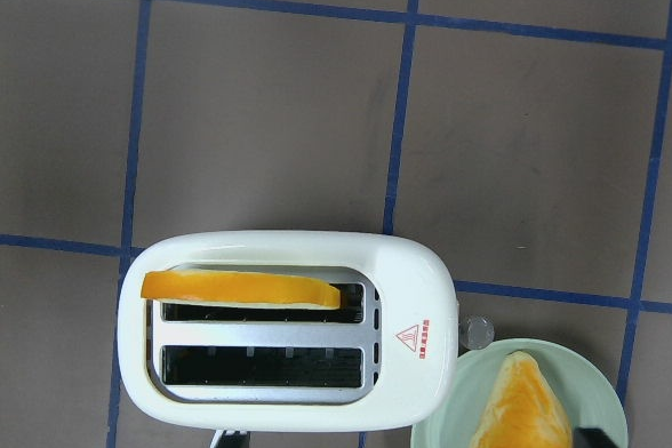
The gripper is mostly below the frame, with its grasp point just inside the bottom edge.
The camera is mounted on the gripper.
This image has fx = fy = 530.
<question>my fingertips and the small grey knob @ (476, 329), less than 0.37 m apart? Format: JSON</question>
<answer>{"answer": true}</answer>
